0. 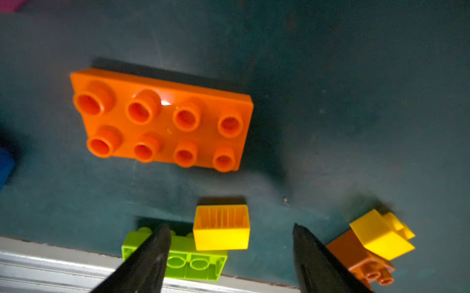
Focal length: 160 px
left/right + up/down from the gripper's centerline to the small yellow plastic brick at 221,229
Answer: 0.6 centimetres to the left, 1.0 centimetres up.
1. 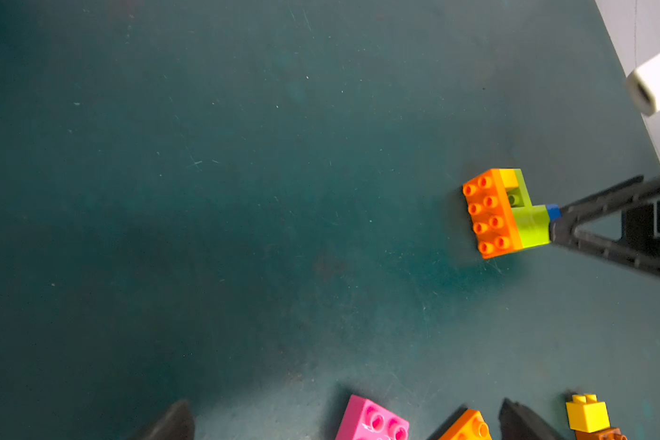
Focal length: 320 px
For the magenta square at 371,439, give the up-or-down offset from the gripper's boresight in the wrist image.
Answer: 7.4 centimetres down.
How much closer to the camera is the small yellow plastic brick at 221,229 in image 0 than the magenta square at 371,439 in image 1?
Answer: 8.1 centimetres.
